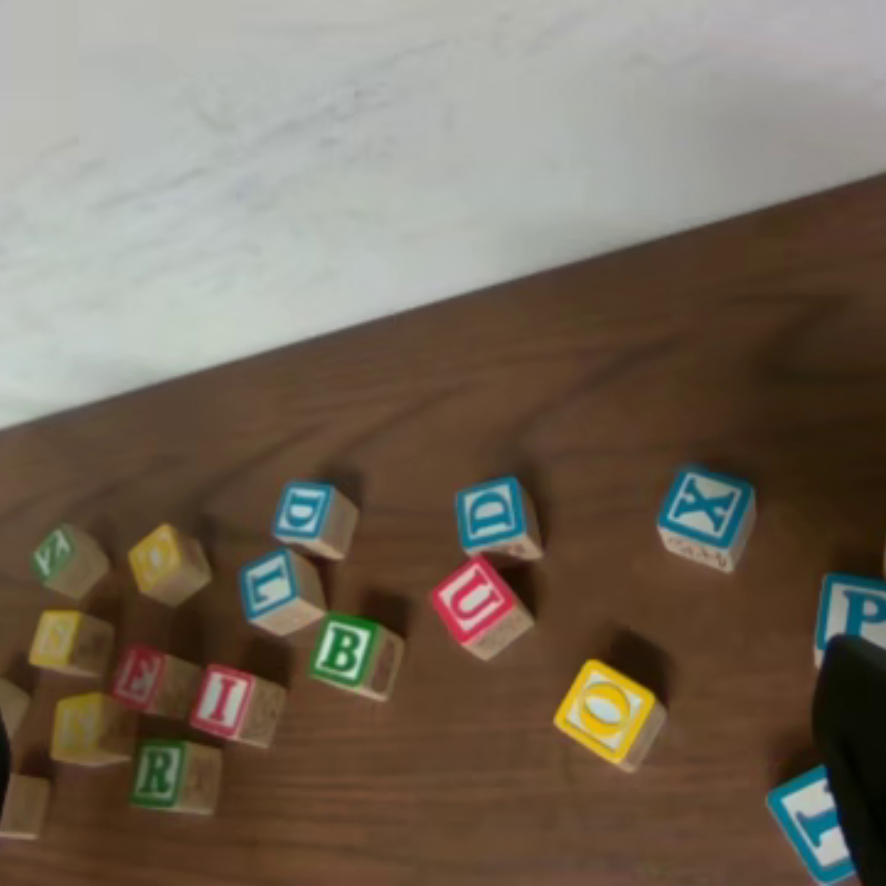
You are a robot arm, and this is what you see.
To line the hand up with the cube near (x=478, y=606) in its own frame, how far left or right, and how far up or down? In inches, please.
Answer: To line the gripper up with the cube near (x=478, y=606) in its own frame, it should move 1.5 inches right and 5.5 inches down.
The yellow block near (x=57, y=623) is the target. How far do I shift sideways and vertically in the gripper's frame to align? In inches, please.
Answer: Move the gripper 7.4 inches left and 8.4 inches down.
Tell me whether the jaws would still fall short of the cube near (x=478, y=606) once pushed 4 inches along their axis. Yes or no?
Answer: yes
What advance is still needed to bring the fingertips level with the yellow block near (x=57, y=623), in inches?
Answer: Around 11.6 inches forward.
